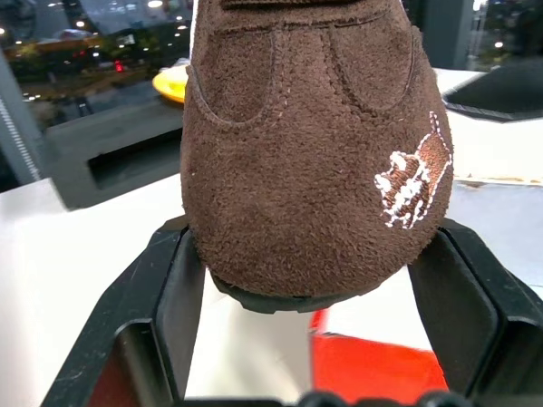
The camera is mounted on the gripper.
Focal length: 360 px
- Please tell me the depth of the surface at (174, 373) as seen from the camera. Use millimeters. No need to be exact.
= 68
- Of the surface at (490, 382) and the surface at (390, 379), is the latter farther from the camera?
= Yes
- Can you tell how far the surface at (361, 70) is from the camera? Use millimeters. No need to be exact.
= 73
- Would you say the surface at (149, 285) lies more than 90 mm from where the camera is?
= No
- Could you estimate how far the surface at (391, 7) is from the camera? Use millimeters. No need to be exact.
= 77
